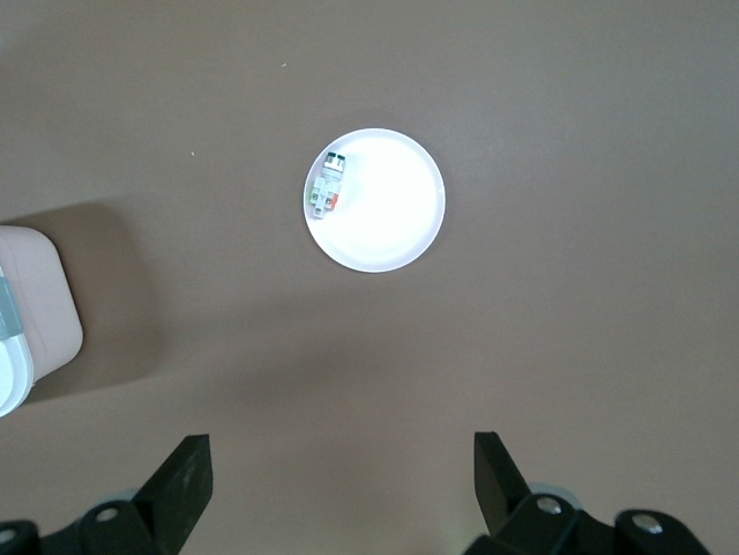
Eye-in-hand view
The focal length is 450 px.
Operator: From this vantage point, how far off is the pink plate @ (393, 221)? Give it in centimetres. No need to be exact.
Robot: Roughly 60 centimetres
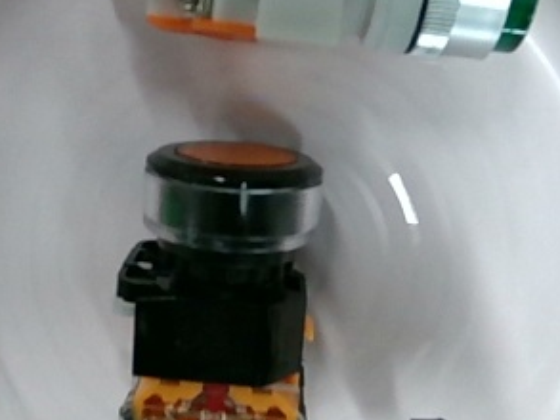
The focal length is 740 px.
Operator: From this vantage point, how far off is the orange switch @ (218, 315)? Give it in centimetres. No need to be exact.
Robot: Roughly 14 centimetres
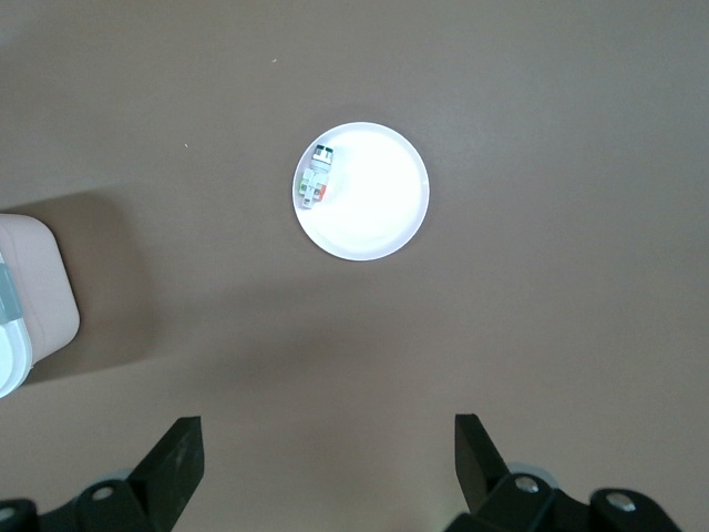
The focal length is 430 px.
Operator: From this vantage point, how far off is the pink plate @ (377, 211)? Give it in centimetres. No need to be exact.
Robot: Roughly 60 centimetres
